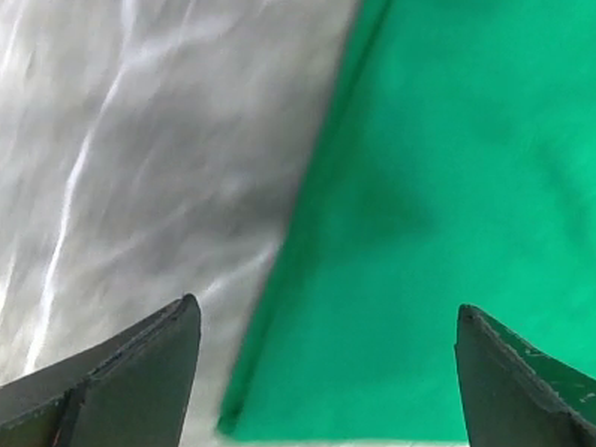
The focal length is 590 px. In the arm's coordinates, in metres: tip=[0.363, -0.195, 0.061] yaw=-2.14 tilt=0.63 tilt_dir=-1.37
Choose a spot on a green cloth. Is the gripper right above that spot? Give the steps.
Green cloth: at (580, 115)
Where the gripper would land: (262, 241)
Error right in the picture ≈ 0.114 m
Error up in the picture ≈ 0.032 m
Picture right, in the arm's axes = (cos(yaw), sin(yaw)) = (cos(-2.14), sin(-2.14)) = (-0.539, -0.842)
Picture up, in the arm's axes = (-sin(yaw), cos(yaw)) = (0.842, -0.539)
Move = error right * picture right + error up * picture up = 0.114 * (-0.539, -0.842) + 0.032 * (0.842, -0.539) = (-0.035, -0.113) m
Goal = tip + move = (0.363, -0.195) + (-0.035, -0.113) = (0.328, -0.308) m
Distance to move = sqrt((-0.035)^2 + (-0.113)^2) = 0.118 m
Lined up (within 0.02 m)? 0.118 >= 0.02, so no
